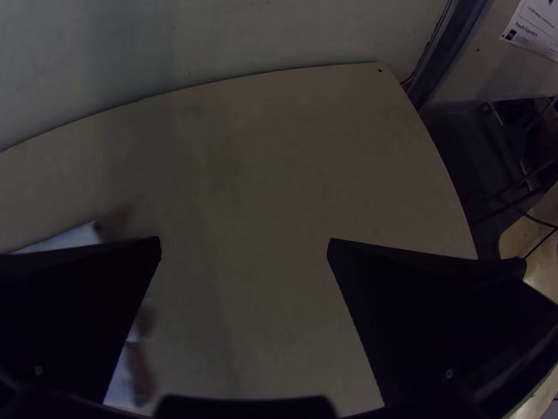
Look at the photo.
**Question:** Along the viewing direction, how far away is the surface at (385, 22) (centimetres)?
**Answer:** 29.6 cm

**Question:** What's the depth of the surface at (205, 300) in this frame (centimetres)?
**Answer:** 24.2 cm

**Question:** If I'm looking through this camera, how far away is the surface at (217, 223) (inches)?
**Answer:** 10.4 in

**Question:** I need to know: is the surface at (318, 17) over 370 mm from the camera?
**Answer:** Nope

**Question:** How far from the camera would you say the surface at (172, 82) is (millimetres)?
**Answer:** 311 mm

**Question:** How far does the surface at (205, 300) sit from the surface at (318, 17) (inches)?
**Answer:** 14.0 in

